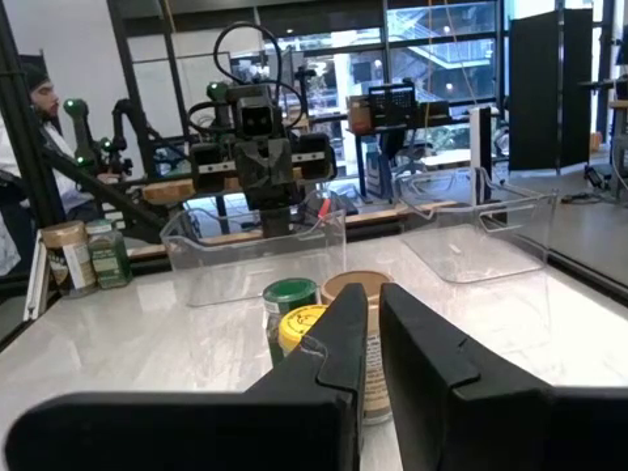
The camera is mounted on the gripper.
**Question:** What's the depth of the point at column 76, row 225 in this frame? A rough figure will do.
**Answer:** 69 cm

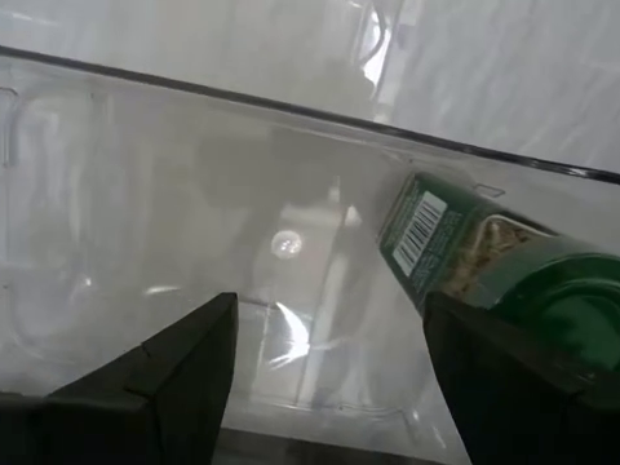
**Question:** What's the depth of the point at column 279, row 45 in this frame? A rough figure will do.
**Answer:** 18 cm

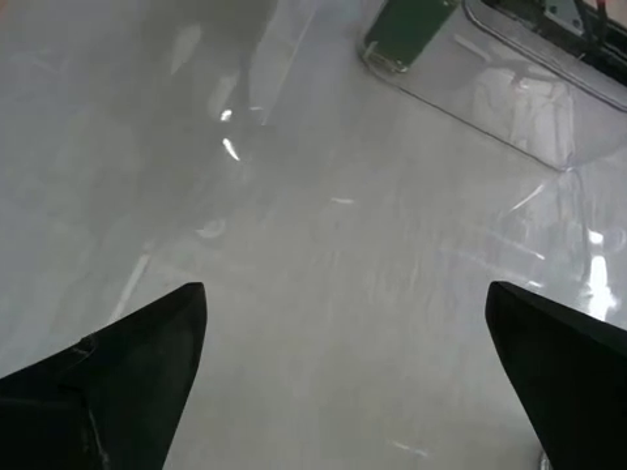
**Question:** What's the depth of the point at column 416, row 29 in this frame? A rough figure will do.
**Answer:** 30 cm

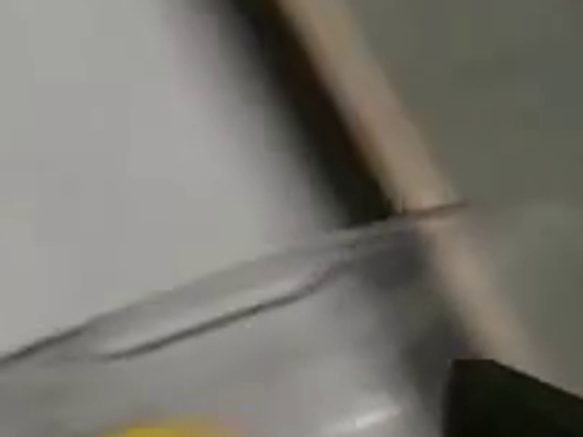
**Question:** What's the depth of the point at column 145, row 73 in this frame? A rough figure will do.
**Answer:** 35 cm

